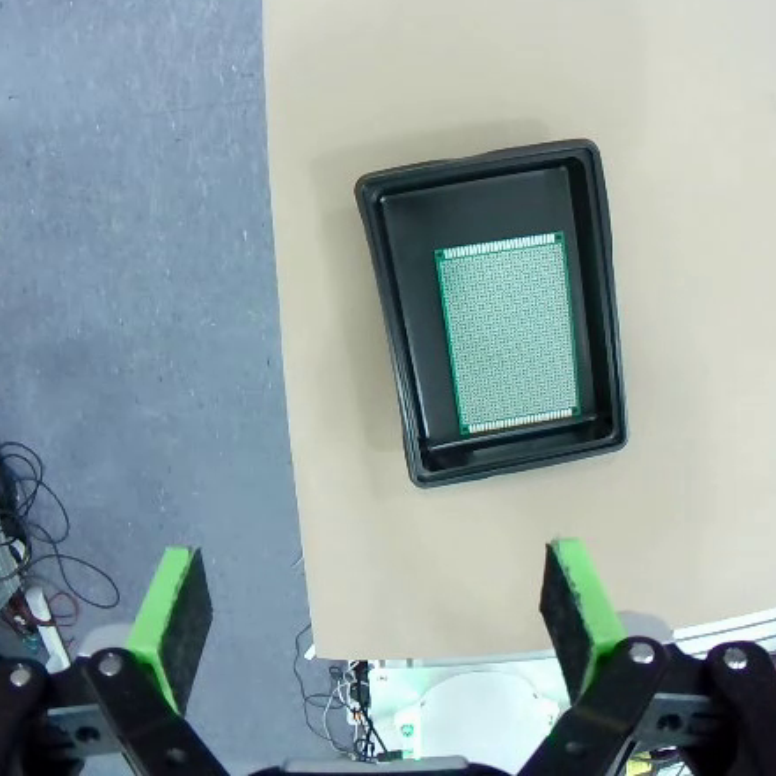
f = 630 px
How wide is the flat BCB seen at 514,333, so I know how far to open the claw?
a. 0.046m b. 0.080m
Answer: b
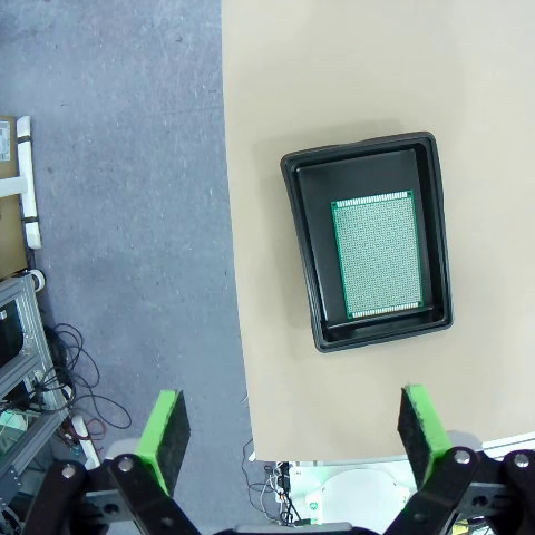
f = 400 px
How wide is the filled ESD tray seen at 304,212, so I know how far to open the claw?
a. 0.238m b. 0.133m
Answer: b
